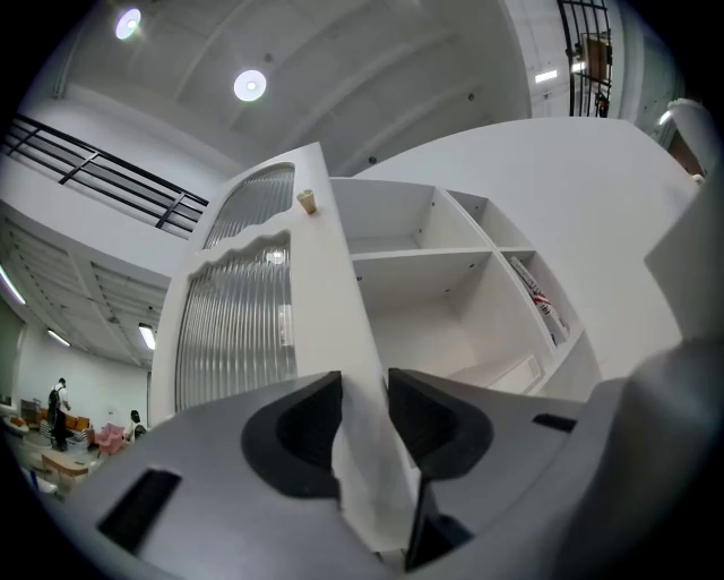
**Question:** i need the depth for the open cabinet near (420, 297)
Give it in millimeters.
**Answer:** 494

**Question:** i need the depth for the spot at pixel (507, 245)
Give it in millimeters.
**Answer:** 554

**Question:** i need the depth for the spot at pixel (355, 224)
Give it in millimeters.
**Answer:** 593

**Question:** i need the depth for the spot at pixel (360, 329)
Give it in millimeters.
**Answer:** 120

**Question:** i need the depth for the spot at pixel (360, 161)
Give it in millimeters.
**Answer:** 3664

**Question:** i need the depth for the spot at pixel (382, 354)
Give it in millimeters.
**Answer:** 435

